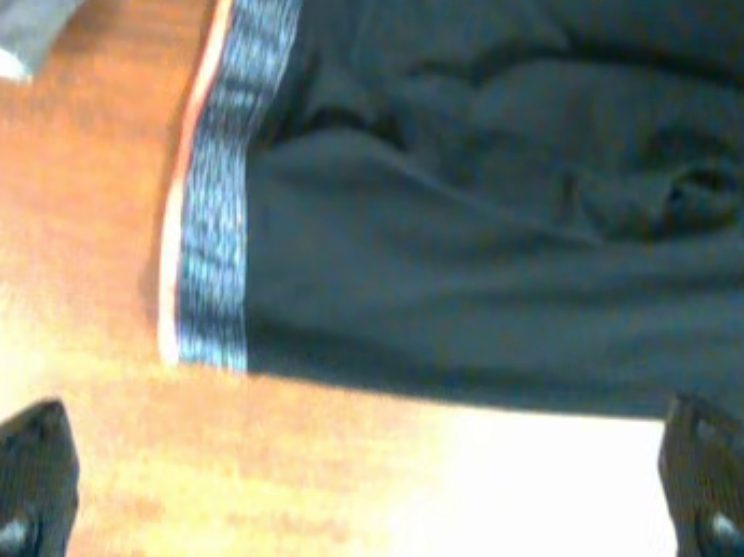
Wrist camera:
1. what's the forward distance to the black fabric at (656, 153) from the fingertips along the approach axis
(Unit: cm) Answer in JSON.
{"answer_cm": 30.3}
2. Lateral shift needed to align the end effector with the black fabric at (656, 153), in cm? Answer in JSON. Positive means left.
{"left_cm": -16.4}
